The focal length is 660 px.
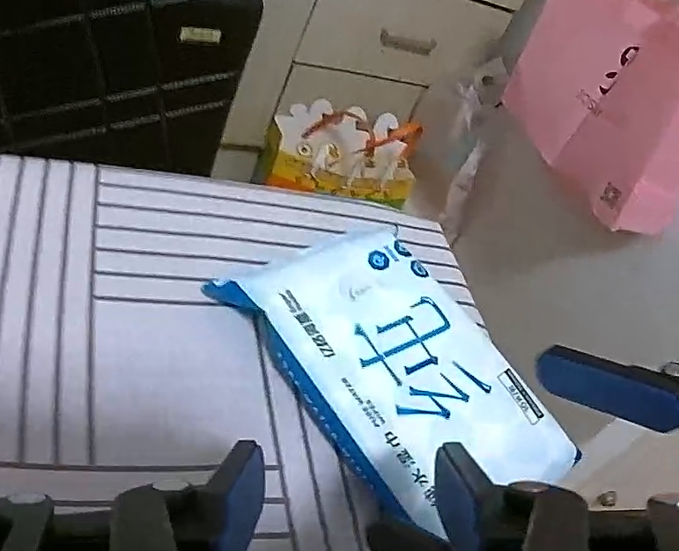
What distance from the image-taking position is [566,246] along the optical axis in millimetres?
873

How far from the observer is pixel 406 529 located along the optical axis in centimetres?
16.8

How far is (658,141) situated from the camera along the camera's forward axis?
642 millimetres

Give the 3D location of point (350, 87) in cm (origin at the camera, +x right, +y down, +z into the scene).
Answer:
(1.7, -31.2, 105.9)

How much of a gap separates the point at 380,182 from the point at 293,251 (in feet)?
2.706

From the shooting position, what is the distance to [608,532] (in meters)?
0.088

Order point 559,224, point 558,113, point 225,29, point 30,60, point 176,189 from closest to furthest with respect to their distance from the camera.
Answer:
point 176,189 → point 30,60 → point 225,29 → point 558,113 → point 559,224

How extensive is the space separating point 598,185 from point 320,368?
62.9 centimetres

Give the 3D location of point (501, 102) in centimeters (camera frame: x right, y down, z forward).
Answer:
(25.3, -27.2, 98.4)

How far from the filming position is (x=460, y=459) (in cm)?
12.4

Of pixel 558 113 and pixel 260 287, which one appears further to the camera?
pixel 558 113

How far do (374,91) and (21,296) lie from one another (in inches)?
37.59

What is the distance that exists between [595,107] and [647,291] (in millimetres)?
232

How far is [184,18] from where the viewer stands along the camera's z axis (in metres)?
0.651

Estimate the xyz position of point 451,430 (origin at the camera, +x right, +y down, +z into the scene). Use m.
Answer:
(0.034, 0.047, 0.196)

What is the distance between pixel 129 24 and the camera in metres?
0.632

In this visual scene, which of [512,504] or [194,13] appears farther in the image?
[194,13]

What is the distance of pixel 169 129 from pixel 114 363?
2.029 feet

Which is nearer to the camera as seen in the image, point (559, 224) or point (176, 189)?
point (176, 189)

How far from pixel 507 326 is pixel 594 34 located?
0.455m

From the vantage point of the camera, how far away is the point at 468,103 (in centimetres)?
101.9

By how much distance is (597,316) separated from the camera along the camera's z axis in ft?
2.651

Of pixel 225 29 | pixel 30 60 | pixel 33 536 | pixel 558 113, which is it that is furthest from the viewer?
pixel 558 113
